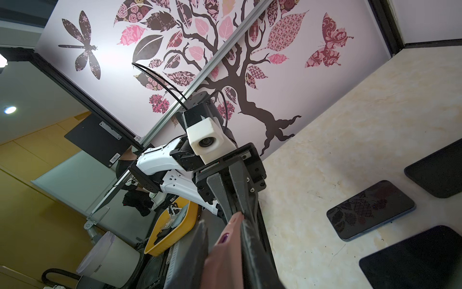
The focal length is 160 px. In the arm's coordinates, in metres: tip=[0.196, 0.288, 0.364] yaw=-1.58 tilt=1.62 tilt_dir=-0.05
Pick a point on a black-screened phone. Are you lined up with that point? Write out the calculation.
Black-screened phone: pixel (381, 204)
Spot straight below the gripper: (229, 235)
Offset right in the image ≈ 0.140 m
Offset up in the image ≈ 0.184 m
Image right, in the arm's axes = (cos(yaw), sin(yaw)) = (cos(-1.58), sin(-1.58)) = (-0.009, -1.000)
Image up, in the arm's axes = (-sin(yaw), cos(yaw)) = (1.000, -0.009)
Move = offset right · image right + offset up · image up = 0.140 · (-0.009, -1.000) + 0.184 · (1.000, -0.009) = (0.183, -0.142) m
Goal = tip + move = (0.196, 0.288) + (0.183, -0.142) = (0.379, 0.146) m
Length of the move = √(0.183² + (-0.142)²) = 0.232 m
Lined up (within 0.02 m)? 0.232 ≥ 0.02, so no
